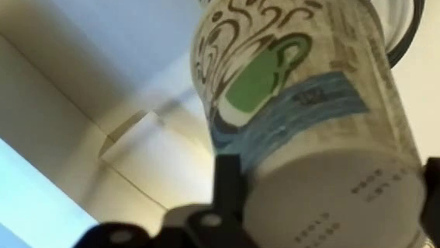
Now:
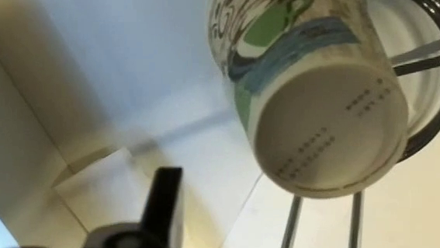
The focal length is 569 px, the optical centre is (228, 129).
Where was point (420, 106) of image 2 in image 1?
[394, 21]
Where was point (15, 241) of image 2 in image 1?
[82, 209]
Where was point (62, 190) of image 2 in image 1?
[108, 158]
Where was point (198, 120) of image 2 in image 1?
hidden
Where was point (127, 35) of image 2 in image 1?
[131, 15]
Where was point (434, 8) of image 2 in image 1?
out of view
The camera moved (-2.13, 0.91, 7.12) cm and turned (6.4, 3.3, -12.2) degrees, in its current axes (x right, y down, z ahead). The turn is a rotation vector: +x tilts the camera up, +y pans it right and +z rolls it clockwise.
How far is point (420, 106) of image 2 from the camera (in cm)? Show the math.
Match in image 1: (394, 21)
Lens distortion: small
Without the rotation = (394, 21) rotated by (-6.4, -3.3, 12.2) degrees = (369, 119)
Shift in x = 369 - 420 = -51 px
Pixels from centre = 369 - 228 = 141 px
Depth = (focal length * move right - pixels from centre * move ahead) / shift = (569 * (-2.13) - 141 * 7.12) / (-51) = (-1211.97 - 1003.92) / (-51) = -2215.89 / (-51) = 43.4 cm
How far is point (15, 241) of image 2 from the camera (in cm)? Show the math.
Match in image 1: (82, 209)
Lens distortion: small
Without the rotation = (82, 209) rotated by (-6.4, -3.3, 12.2) degrees = (22, 239)
Shift in x = 22 - 15 = 7 px, too small to triangulate
Estimated depth ~ 47.3 cm
